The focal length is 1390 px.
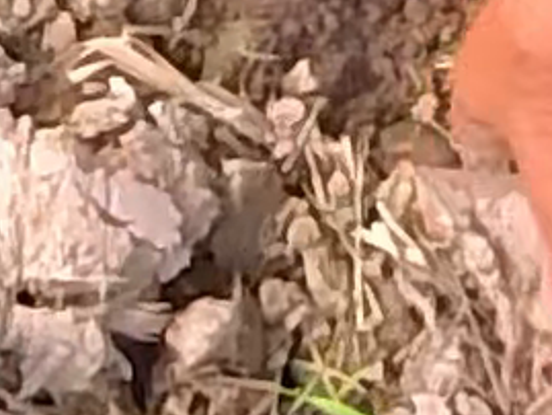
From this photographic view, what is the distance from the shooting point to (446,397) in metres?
0.47

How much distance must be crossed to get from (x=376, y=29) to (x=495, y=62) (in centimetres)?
14.6

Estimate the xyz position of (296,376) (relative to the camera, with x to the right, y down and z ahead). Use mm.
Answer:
(7, 57, 469)

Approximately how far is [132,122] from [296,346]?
0.09m

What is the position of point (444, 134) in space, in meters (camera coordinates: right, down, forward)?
(0.059, -0.026, 0.496)

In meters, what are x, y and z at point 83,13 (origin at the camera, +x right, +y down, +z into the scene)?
(-0.066, -0.066, 0.469)

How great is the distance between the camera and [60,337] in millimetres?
420

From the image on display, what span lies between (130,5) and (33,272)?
4.20 inches

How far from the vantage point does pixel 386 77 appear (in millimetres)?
517

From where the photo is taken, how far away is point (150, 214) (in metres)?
0.43

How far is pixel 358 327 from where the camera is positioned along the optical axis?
1.543 feet

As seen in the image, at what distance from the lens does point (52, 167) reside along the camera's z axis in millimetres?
421

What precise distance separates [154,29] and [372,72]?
86 mm

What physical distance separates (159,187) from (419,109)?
0.372 feet

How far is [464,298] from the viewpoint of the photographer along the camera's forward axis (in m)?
0.47

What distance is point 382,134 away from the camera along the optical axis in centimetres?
50.1

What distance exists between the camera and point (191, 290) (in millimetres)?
460

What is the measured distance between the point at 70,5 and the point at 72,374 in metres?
0.13
